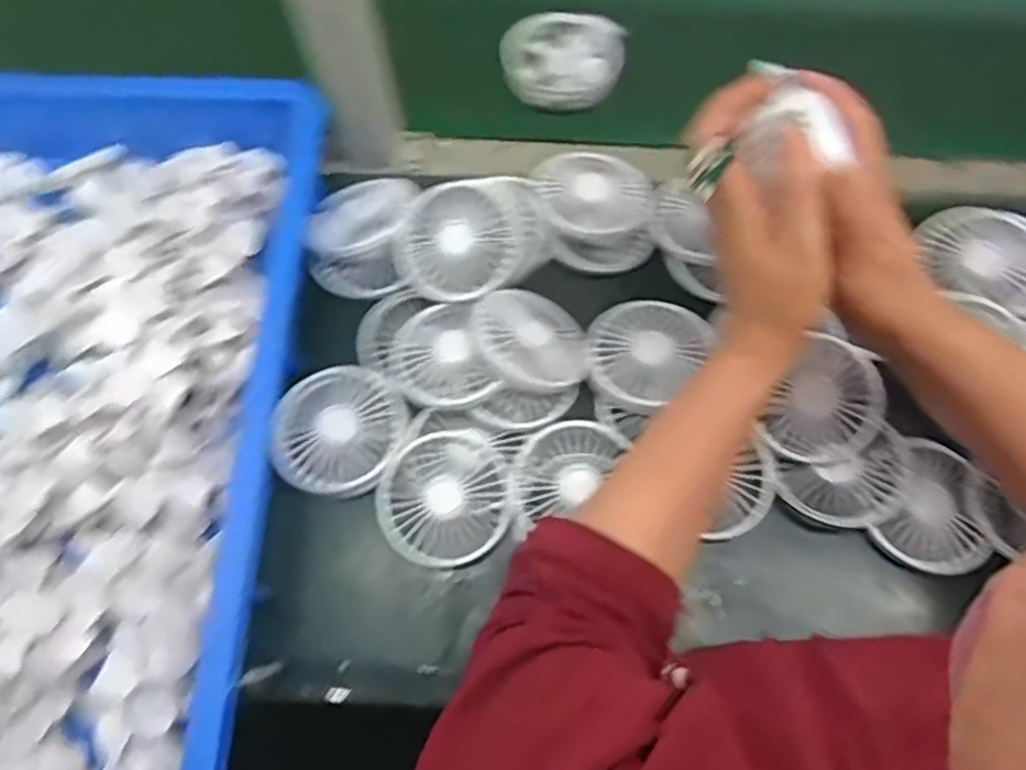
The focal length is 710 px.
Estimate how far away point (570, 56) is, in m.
0.611
